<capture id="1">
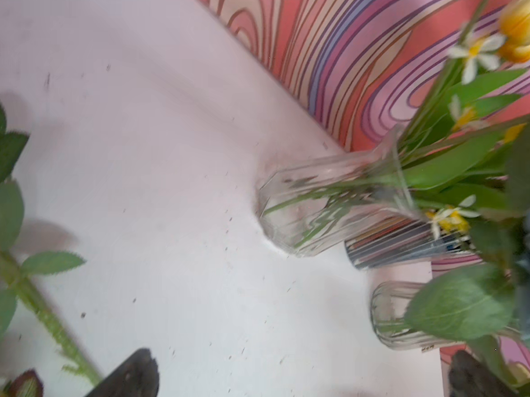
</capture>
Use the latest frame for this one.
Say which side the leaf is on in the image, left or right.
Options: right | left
right
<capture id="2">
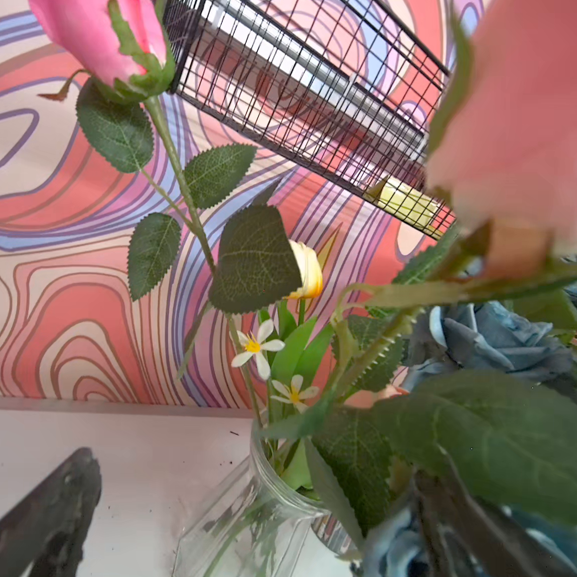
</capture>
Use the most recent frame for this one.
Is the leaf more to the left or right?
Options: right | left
left
